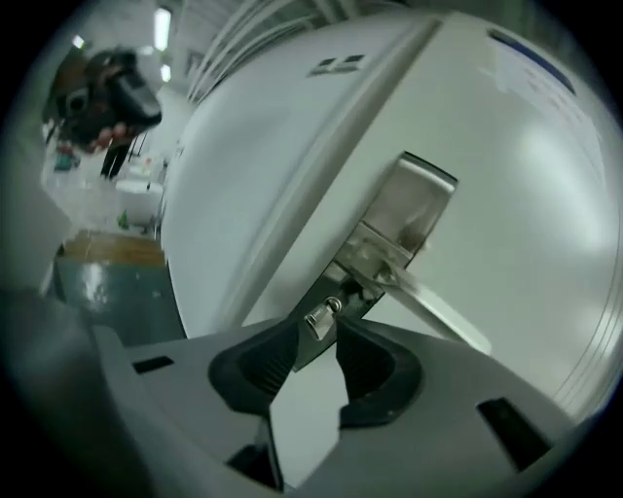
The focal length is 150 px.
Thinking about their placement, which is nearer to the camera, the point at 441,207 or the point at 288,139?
the point at 441,207

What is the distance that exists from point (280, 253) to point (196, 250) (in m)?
0.500

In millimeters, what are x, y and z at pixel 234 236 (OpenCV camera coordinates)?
(-218, -26, 382)

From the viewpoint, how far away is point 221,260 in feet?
1.329

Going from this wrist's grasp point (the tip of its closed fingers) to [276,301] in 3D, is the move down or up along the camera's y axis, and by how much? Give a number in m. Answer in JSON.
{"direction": "down", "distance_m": 0.030}

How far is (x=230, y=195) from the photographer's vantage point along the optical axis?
1.415ft

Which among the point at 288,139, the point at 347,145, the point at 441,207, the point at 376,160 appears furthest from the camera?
the point at 288,139

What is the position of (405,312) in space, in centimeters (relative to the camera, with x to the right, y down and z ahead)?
(10.4, 7.5, 14.2)

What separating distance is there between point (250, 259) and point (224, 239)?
0.166m

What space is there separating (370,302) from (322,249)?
84 millimetres

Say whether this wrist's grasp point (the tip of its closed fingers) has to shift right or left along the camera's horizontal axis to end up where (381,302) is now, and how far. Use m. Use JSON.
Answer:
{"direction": "right", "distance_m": 0.085}

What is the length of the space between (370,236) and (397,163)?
3.79 inches

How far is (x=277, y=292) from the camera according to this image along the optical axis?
0.694ft

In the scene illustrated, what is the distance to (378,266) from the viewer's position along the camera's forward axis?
0.477 feet

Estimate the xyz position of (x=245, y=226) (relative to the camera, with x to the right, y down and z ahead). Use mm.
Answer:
(-172, -52, 360)

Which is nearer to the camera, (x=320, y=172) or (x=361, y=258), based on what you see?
(x=361, y=258)

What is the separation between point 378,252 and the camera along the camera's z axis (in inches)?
5.86

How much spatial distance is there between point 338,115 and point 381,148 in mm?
195

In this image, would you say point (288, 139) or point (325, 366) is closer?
point (325, 366)

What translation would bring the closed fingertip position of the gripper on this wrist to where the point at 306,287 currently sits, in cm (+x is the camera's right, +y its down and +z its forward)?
(-0.1, 0.2, 8.4)

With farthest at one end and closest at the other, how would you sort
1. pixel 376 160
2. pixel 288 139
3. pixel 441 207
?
1. pixel 288 139
2. pixel 376 160
3. pixel 441 207

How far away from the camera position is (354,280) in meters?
0.160

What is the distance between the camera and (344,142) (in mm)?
229

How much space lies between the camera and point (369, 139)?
0.548 ft

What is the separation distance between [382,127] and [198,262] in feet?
2.260

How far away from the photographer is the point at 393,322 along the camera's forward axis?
0.146 m

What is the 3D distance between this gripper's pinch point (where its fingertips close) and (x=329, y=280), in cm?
7.3
